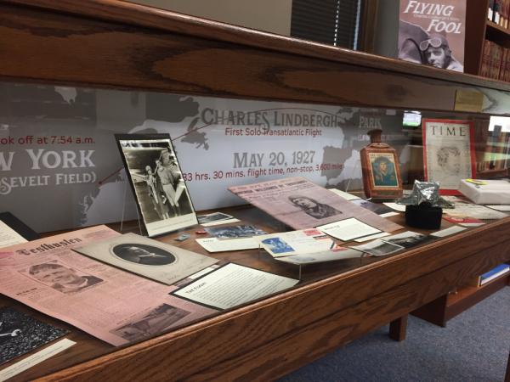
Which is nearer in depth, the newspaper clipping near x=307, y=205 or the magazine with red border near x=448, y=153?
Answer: The newspaper clipping
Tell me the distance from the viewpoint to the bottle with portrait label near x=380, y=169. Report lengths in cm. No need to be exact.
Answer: 225 cm
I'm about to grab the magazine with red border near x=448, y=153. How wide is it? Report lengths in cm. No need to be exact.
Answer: 18 cm
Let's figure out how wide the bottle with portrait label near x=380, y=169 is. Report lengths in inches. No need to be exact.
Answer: 5 in
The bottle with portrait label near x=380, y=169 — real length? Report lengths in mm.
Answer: 227 mm
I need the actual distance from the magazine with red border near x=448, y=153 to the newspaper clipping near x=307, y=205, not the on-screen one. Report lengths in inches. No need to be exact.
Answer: 27 in
